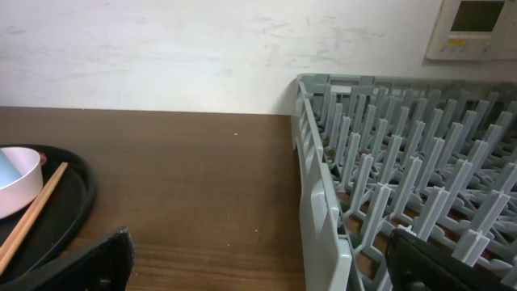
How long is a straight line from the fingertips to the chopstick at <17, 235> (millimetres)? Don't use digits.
Three hundred twenty-eight millimetres.
